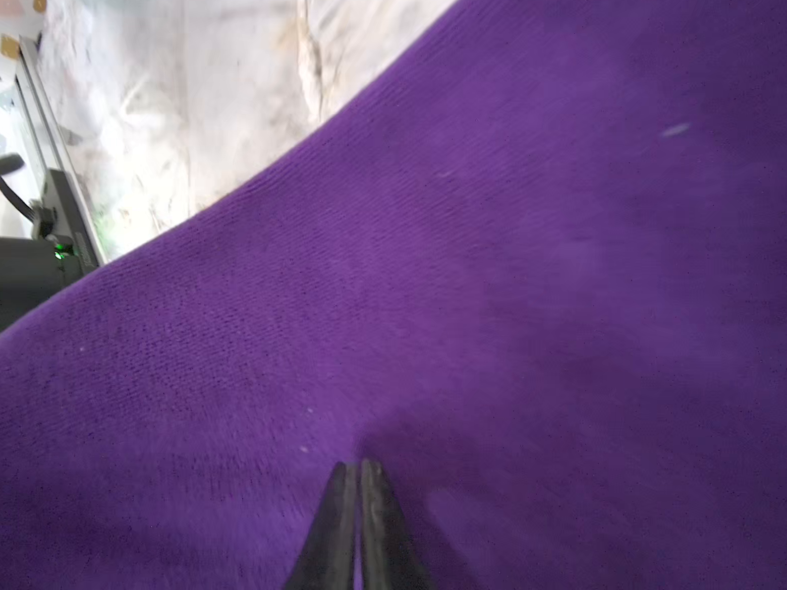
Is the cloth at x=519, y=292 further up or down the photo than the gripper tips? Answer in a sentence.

The cloth at x=519, y=292 is further up in the photo.

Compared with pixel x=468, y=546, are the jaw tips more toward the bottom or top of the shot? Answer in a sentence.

The jaw tips are nearer the top of the shot than pixel x=468, y=546.

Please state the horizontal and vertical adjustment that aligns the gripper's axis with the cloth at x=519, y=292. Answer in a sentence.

The gripper is lined up with the cloth once it moves 3.6 centimeters to the right and 5.1 centimeters up.

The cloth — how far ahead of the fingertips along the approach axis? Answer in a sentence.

Projected onto the approach axis, the distance from the fingertips to the cloth comes to 0.7 centimeters.

